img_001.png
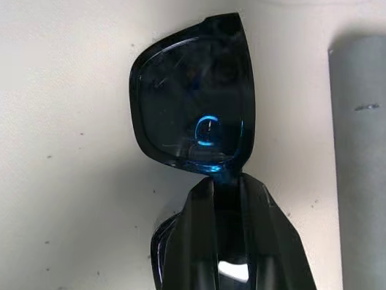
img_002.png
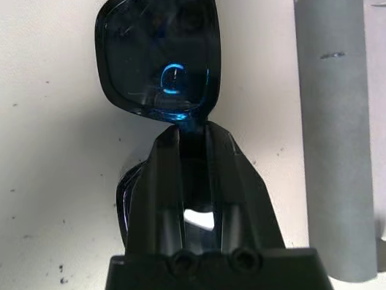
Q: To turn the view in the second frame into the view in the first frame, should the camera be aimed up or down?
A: Up
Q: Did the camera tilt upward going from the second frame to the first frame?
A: Yes
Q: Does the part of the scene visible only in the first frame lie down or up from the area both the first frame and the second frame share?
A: Up
